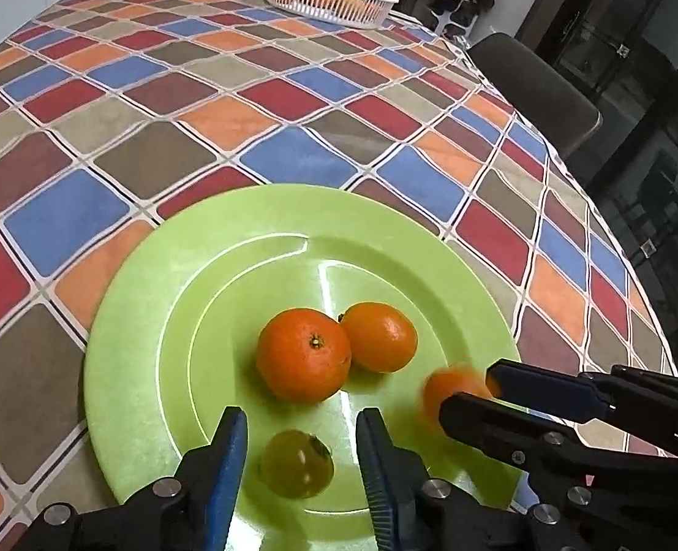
[request] What distance separates the green plate at x=135, y=348 from the camera? I need it in centimetres.
[reply] 13.7 cm
[request] Give me the range from the camera to the green tomato at x=297, y=463. I need it in centimetres.
[reply] 12.0 cm
[request] quick check: the spot at pixel x=231, y=273 or the spot at pixel x=193, y=68 closer to cam?
[reply] The spot at pixel x=231, y=273
[request] is the spot at pixel x=478, y=238 further away than 60 cm from cam
True or false?
[reply] False
[request] Let me know how far beyond the spot at pixel x=155, y=372 the spot at pixel x=565, y=269 sits along the viewing direction. I need it in centimetres.
[reply] 17.8 cm
[request] Depth estimate for the spot at pixel x=331, y=532, please. I need it in centimetres.
[reply] 12.4 cm
[request] Find the distance between the spot at pixel x=267, y=167 and the camera. I need it in centimetres.
[reply] 25.3 cm
[request] How much is the distance from the green plate at x=135, y=348 to the green tomato at x=297, y=463? I need it in centimetres.
[reply] 8.1 cm
